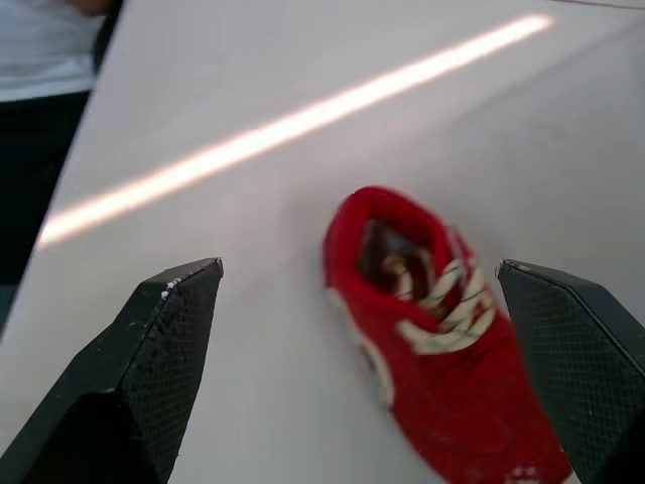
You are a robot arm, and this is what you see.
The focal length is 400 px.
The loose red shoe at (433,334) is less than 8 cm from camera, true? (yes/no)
no
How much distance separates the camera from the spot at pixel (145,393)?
about 6.2 cm
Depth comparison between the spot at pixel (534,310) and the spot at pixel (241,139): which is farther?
the spot at pixel (241,139)
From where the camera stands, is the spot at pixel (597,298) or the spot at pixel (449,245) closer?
the spot at pixel (597,298)
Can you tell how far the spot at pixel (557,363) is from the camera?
about 7.8 cm
